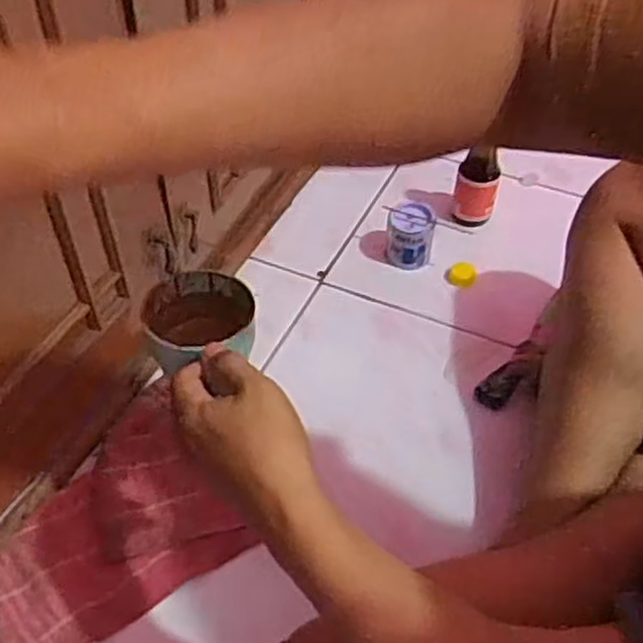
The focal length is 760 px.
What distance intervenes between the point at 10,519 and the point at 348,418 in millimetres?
341

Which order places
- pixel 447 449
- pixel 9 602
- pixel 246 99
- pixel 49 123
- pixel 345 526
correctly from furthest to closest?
pixel 447 449
pixel 9 602
pixel 345 526
pixel 246 99
pixel 49 123

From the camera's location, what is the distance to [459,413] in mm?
815

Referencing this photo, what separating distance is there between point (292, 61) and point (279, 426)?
0.197 m

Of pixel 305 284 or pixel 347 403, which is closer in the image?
pixel 347 403

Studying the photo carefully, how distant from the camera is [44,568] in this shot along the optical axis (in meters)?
0.656

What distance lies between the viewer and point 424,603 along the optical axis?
1.311 ft

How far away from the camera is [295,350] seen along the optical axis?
33.55 inches

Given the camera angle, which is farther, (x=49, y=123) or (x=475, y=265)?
(x=475, y=265)

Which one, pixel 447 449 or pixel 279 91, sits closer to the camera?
pixel 279 91

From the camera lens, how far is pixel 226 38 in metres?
0.322

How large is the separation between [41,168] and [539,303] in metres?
0.739

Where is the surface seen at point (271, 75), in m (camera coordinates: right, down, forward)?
(-0.021, -0.104, 0.324)

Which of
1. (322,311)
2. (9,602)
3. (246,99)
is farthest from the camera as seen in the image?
(322,311)

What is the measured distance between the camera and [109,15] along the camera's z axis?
1.933 ft

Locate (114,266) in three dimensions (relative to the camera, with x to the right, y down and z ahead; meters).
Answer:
(-0.196, -0.051, 0.718)

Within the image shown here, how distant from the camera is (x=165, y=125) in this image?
309mm

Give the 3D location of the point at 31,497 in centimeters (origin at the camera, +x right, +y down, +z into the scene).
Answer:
(-26.9, 16.4, 69.8)

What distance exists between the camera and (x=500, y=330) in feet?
2.925

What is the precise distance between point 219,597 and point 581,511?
1.038 feet

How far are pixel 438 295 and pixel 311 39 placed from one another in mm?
618

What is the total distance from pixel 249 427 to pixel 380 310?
0.494 meters

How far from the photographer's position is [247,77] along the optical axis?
320 millimetres
